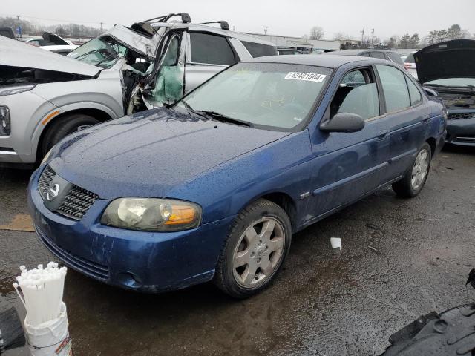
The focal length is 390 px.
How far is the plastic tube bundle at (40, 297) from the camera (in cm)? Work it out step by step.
Endpoints: (39, 264), (39, 324)
Physical size ≈ 24.3 cm
Size in the image = 324 - 264 = 60 px
Distance from the camera = focal length * physical size / size in the image = 390 * 24.3 / 60 = 157.9 cm
